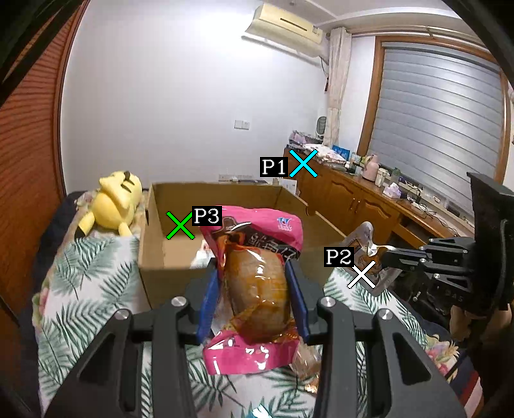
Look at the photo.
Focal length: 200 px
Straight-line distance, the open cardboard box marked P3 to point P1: 186.3 cm.
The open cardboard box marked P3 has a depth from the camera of 41.9 cm.
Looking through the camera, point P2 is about 20.2 cm away.
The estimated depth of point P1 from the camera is 205.4 cm.
